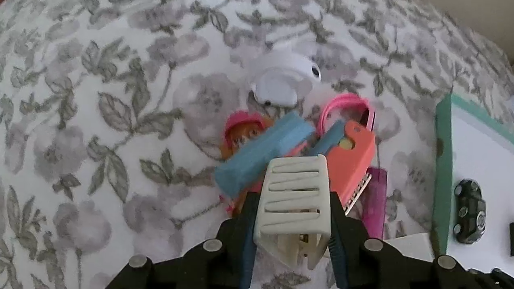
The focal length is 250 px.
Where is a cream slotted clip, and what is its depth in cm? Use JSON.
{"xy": [293, 212], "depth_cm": 10.3}
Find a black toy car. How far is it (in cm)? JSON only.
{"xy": [468, 229], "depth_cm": 19.3}
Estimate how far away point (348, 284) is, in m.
0.07
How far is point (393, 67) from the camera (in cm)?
28.7
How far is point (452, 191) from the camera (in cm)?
19.6
